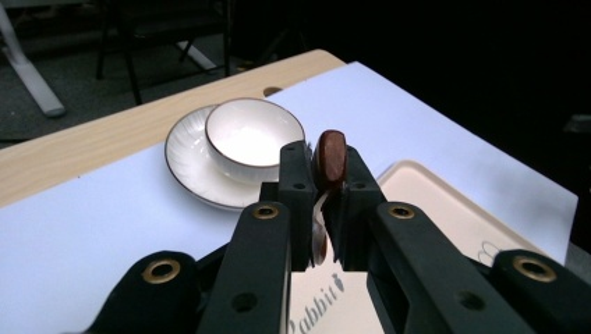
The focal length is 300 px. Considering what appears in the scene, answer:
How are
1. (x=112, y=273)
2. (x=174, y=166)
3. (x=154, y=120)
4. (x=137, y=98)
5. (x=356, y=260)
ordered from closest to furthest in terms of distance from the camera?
(x=356, y=260) < (x=112, y=273) < (x=174, y=166) < (x=154, y=120) < (x=137, y=98)

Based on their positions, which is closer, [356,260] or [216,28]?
[356,260]

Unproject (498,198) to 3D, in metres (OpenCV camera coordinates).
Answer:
(0.332, 0.051, 0.491)

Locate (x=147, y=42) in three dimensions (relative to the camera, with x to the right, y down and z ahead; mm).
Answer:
(-506, -426, 1025)

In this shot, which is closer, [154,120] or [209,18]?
[154,120]

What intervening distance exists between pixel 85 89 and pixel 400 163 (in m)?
1.440

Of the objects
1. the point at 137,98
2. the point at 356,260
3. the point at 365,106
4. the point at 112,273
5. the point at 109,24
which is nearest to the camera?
the point at 356,260

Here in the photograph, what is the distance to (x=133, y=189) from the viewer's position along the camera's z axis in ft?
1.120

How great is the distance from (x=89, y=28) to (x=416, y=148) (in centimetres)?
190.1

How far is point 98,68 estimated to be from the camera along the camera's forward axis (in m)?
1.335

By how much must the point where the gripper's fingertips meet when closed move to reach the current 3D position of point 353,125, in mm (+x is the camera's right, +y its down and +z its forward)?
(90, -73, 412)

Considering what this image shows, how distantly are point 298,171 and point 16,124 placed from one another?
4.899 ft

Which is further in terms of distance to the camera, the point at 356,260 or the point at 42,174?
the point at 42,174

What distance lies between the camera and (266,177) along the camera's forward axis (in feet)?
1.092

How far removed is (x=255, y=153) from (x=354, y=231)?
0.293 m

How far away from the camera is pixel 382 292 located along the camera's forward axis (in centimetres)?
7.6

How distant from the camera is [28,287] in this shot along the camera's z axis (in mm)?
252

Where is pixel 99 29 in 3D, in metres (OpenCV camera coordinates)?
(-1.086, -0.762, 1.662)

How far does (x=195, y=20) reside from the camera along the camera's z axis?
3.680 feet

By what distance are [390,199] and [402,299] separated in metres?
0.371

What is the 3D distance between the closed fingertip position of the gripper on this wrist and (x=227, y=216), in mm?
257

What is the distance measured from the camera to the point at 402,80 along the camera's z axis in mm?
1184

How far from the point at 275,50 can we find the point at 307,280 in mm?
1420

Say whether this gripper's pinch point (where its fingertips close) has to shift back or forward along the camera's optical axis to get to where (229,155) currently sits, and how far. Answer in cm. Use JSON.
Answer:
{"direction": "forward", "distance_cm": 23.3}

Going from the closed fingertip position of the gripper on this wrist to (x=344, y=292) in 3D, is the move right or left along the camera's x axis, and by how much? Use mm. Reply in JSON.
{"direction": "right", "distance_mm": 42}

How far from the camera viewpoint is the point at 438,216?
428 mm

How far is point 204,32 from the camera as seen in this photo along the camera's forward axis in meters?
1.146
